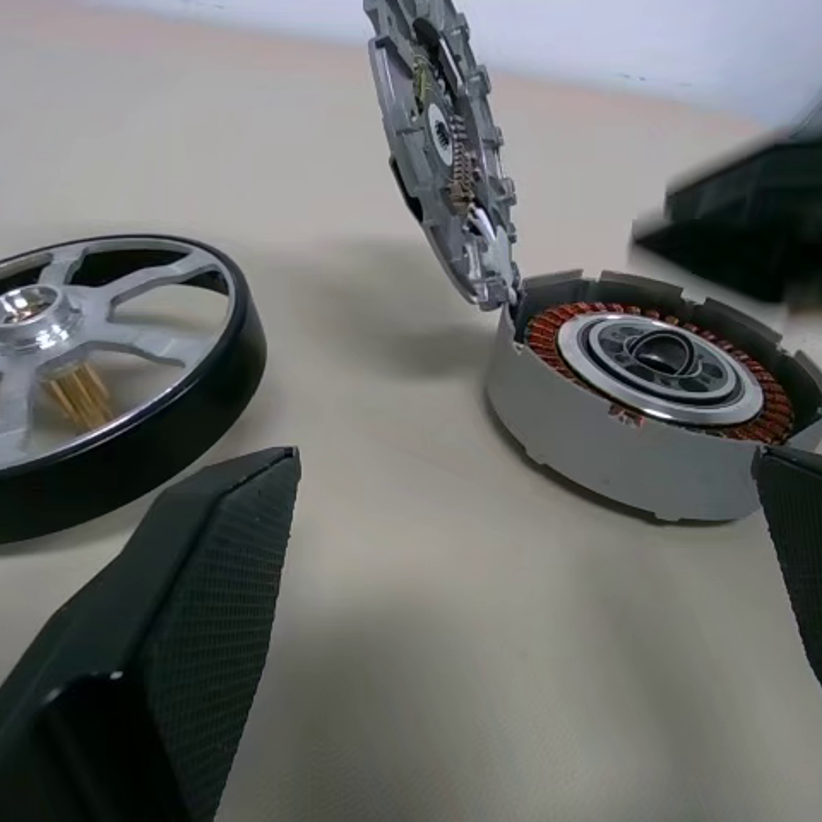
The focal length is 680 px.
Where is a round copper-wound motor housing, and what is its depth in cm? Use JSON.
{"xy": [675, 471], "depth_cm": 16.2}
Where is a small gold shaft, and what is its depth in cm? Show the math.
Location: (79, 389)
Edges: (63, 412), (101, 383)
Apparent span = √((101 − 63)² + (412 − 383)²) = 48 px
Physical span ≈ 1.0 cm
Distance = focal length × physical span / apparent span = 680 × 1.0 / 48 = 14.2 cm
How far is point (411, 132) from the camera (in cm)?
14.1
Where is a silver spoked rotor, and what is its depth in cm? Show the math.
Location: (665, 372)
Edges: (563, 325), (756, 413)
Apparent span = √((756 − 563)² + (413 − 325)²) = 212 px
Physical span ≈ 5.8 cm
Distance = focal length × physical span / apparent span = 680 × 5.8 / 212 = 18.6 cm
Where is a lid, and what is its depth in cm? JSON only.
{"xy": [444, 136], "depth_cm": 17.0}
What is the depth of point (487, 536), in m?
0.157
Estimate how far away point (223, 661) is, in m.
0.071
